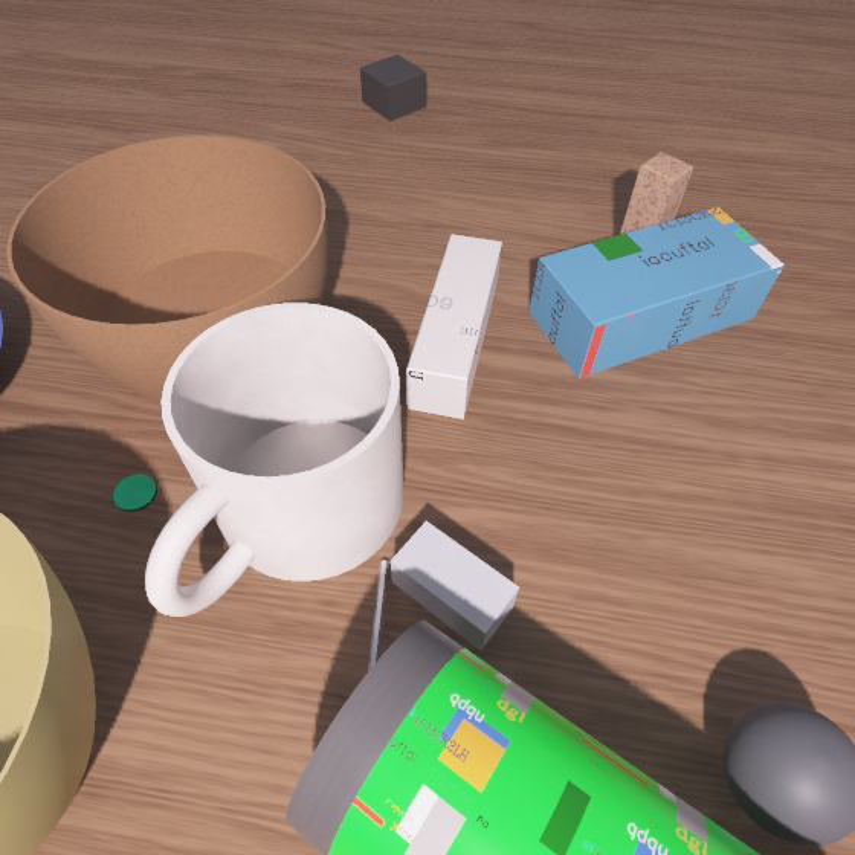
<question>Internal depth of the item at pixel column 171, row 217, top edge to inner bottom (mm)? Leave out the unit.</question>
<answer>62</answer>
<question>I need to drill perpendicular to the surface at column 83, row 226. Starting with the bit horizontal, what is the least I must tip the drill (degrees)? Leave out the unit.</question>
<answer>9</answer>
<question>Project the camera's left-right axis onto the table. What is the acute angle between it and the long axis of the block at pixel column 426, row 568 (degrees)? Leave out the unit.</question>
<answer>38</answer>
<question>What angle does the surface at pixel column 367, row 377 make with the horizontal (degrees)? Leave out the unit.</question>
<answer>90</answer>
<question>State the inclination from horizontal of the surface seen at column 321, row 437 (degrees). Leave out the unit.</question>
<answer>0</answer>
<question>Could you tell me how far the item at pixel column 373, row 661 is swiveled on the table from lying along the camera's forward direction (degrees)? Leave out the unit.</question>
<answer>3</answer>
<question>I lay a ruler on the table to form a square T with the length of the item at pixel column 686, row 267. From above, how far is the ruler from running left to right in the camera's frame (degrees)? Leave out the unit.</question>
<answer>66</answer>
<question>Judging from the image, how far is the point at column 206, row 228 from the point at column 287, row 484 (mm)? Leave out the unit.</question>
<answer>222</answer>
